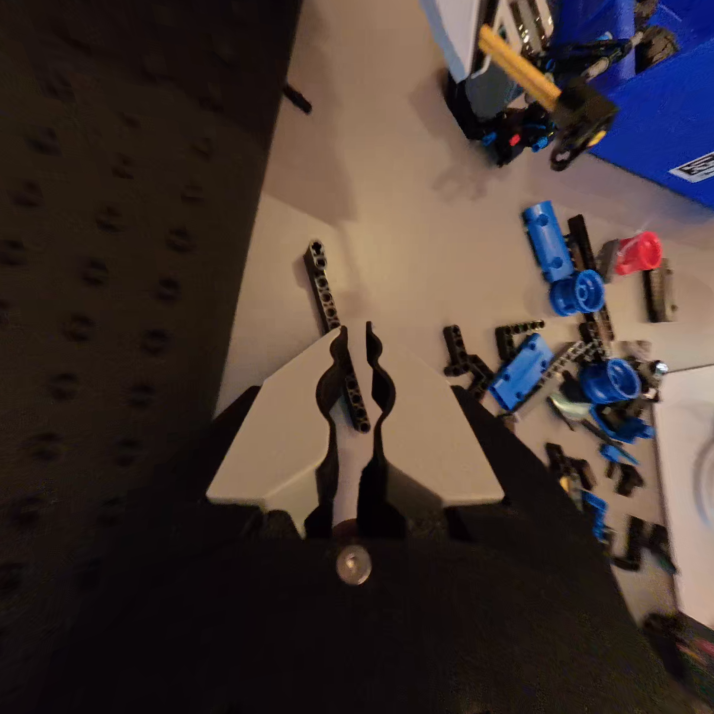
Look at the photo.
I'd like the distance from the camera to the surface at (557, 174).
Approx. 237 millimetres.

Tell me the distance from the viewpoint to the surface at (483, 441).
Approx. 76 millimetres.

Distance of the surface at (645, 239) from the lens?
Approx. 245 millimetres.

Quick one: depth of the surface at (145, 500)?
Approx. 116 millimetres.

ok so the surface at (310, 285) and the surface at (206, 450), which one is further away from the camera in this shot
The surface at (310, 285).

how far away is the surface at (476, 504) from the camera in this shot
Approx. 63 millimetres.

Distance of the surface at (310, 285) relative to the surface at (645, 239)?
Approx. 280 millimetres.

